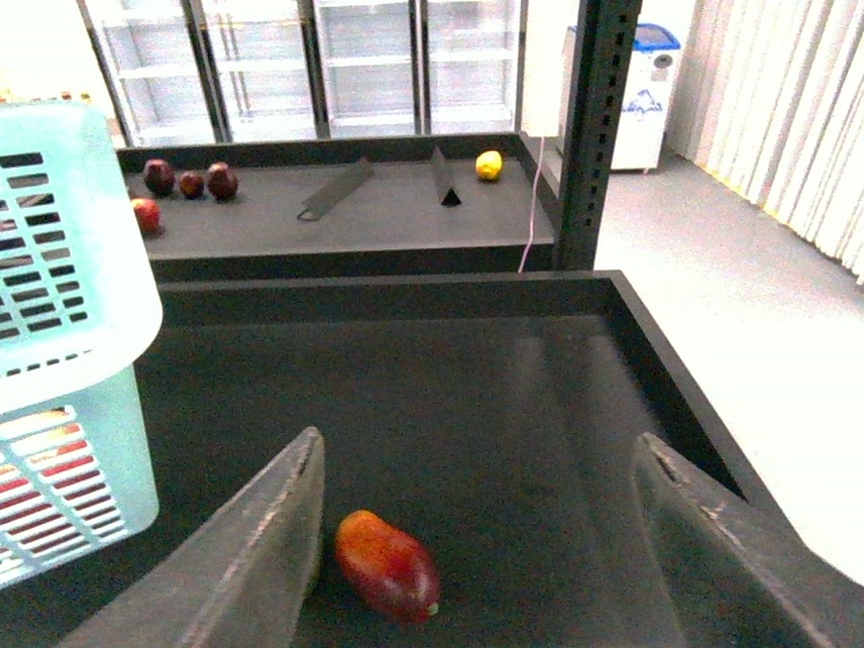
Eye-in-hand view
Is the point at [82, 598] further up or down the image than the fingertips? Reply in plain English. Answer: In the image, the point at [82, 598] appears further down.
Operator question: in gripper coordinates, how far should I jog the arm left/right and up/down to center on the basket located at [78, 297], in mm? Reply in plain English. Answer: In gripper coordinates, pointing the fingers straight at the basket located at [78, 297] calls for a shift of 289 mm to the left and 119 mm down.
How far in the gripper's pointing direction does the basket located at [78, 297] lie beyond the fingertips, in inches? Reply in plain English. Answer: The remaining forward travel before the fingers are even with the basket located at [78, 297] is 11.9 in.
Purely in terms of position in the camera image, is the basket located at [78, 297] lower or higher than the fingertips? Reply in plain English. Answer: The basket located at [78, 297] is higher in the camera image.
